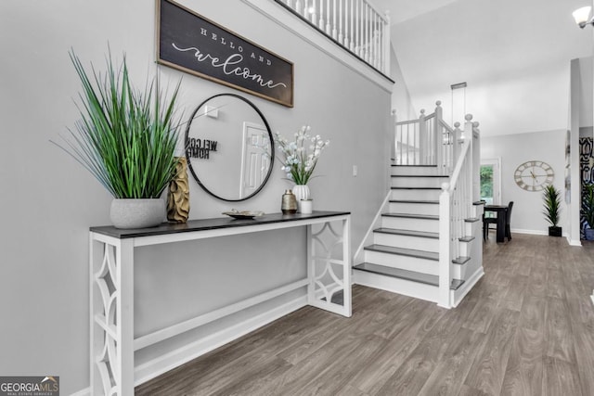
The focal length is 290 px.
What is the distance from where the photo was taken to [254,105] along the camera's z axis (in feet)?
7.06

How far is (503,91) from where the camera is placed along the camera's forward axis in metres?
6.38

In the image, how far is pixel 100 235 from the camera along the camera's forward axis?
1.31 m

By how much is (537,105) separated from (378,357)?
7399 mm

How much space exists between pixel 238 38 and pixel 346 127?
4.90 feet

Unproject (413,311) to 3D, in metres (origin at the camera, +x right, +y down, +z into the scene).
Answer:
(0.99, 0.97, 2.49)

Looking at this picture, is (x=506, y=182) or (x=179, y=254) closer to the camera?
(x=179, y=254)

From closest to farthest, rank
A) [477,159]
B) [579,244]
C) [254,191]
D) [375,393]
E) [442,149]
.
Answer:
[375,393] → [254,191] → [477,159] → [442,149] → [579,244]

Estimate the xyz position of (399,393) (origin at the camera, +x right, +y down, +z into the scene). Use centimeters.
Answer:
(52, 99, 148)

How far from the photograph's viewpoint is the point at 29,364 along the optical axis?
49.2 inches

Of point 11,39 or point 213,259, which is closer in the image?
point 11,39

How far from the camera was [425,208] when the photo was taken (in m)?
3.69

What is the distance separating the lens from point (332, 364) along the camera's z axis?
5.66ft

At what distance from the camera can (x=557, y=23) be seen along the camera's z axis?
4.78 meters

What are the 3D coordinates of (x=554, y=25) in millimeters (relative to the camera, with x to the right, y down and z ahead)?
(4251, -2850, 4820)

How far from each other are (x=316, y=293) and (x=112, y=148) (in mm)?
2009

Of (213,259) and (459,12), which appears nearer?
(213,259)

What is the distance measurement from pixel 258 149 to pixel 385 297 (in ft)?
6.10

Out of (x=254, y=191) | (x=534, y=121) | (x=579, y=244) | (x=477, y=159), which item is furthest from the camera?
(x=534, y=121)

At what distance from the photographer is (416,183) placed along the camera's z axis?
4.11 metres

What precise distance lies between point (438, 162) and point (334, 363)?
3.48 meters

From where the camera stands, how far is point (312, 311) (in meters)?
2.48

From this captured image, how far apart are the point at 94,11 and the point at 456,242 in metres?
3.31
